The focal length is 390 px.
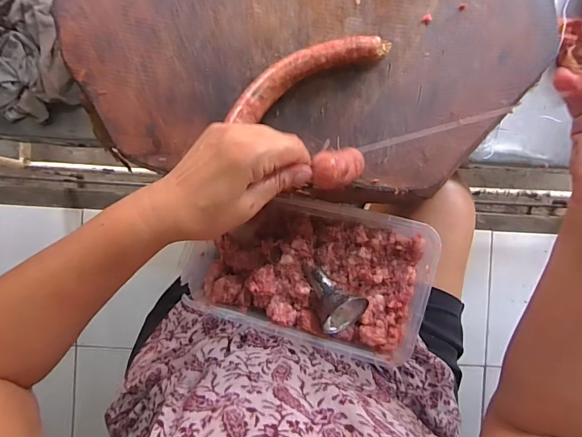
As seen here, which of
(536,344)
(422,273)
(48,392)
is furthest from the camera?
(48,392)

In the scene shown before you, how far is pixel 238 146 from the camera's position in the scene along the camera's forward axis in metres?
0.265

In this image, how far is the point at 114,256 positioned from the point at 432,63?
1.081ft

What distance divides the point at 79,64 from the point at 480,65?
383 mm

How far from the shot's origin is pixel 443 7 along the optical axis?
371 millimetres

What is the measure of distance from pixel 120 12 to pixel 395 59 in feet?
0.868

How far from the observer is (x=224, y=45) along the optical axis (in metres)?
0.372

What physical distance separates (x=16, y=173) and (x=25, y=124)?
35.68 inches

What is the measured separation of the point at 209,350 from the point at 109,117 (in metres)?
0.254

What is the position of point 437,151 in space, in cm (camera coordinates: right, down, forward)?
(14.2, -6.5, 36.9)

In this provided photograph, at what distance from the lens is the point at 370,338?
41.1cm

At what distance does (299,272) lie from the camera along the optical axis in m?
0.439

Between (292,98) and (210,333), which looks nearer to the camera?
(292,98)

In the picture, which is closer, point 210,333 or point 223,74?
point 223,74

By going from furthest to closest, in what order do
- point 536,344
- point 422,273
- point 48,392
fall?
1. point 48,392
2. point 422,273
3. point 536,344

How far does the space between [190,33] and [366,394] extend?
37.8 cm

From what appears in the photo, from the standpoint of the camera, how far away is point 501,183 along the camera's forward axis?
117.2 cm

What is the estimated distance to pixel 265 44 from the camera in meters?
0.371

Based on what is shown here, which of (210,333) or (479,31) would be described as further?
(210,333)

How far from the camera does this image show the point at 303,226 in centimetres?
44.6

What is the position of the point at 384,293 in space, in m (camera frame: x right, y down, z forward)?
(0.107, 0.086, 0.440)

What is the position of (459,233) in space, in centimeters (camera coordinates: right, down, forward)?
(20.7, 1.8, 47.1)

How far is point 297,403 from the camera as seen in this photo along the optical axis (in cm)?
31.6
